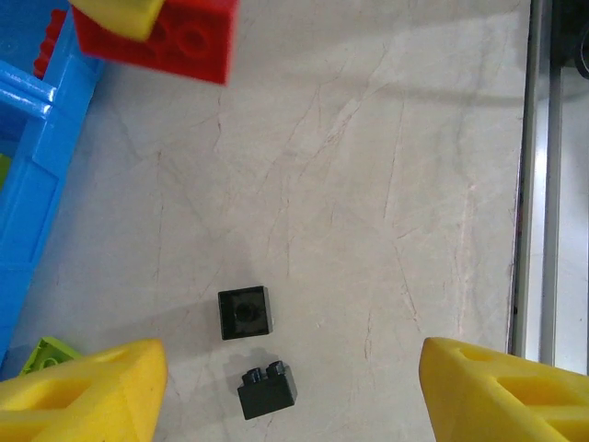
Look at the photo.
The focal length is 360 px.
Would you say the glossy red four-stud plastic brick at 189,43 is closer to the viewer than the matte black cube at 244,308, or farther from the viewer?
closer

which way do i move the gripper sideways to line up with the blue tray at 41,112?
left

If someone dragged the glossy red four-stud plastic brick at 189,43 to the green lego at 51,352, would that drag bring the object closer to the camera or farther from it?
farther

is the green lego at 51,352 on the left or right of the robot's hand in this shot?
left

